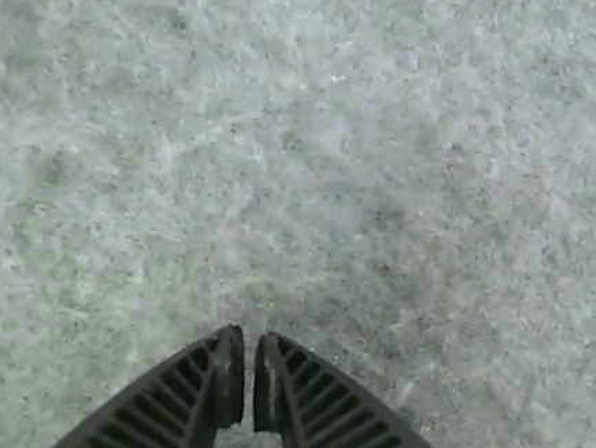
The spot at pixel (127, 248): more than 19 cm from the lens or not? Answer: Nope
